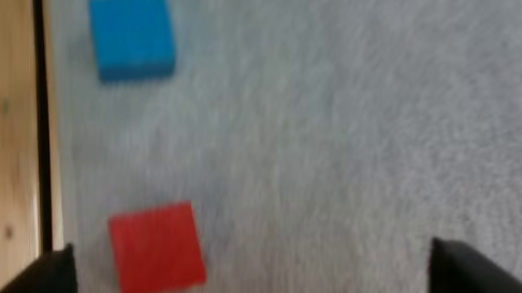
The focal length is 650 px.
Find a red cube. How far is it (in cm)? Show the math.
Position in the image: (156, 249)
Opposite edges: (115, 260), (200, 242)
Apparent span = √((200 − 115)² + (260 − 242)²) = 87 px
Real span ≈ 4.0 cm
Distance = focal length × real span / apparent span = 650 × 4.0 / 87 = 29.9 cm
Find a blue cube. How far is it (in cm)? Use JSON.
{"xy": [131, 32], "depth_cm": 32.6}
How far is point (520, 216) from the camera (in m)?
0.367
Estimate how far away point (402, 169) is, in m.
0.365
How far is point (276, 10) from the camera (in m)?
0.381
